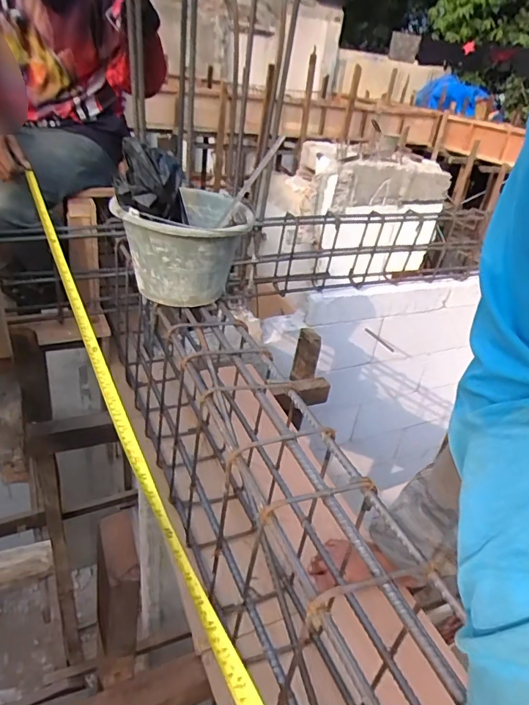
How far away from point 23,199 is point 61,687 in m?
1.547

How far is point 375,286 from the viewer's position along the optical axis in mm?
1646

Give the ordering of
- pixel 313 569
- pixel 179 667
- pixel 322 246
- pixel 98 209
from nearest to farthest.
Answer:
pixel 179 667
pixel 313 569
pixel 98 209
pixel 322 246

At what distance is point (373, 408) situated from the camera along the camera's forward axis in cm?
200.3

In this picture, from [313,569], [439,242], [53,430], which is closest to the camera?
[313,569]

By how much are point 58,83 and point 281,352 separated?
1006mm

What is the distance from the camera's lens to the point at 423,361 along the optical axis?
1923mm

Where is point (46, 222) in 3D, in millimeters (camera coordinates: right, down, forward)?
(-414, -247, 899)

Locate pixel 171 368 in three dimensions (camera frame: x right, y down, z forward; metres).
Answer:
(-0.251, 0.045, 1.283)

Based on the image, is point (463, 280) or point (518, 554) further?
point (463, 280)

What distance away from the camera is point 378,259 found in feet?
5.401

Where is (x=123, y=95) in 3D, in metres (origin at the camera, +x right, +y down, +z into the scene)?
(-0.423, -0.769, 1.417)

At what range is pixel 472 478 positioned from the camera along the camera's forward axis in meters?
0.296

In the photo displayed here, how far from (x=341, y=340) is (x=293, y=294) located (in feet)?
0.880

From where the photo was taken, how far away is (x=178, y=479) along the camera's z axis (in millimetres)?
1007

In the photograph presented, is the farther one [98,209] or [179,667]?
[98,209]

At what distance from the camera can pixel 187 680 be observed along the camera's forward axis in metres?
0.676

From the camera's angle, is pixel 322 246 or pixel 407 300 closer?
pixel 322 246

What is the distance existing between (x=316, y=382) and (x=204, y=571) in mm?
661

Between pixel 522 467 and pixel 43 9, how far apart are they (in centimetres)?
146.2

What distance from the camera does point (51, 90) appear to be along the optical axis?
130.8 cm

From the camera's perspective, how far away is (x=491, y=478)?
0.936ft

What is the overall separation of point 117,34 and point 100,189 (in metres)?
0.424
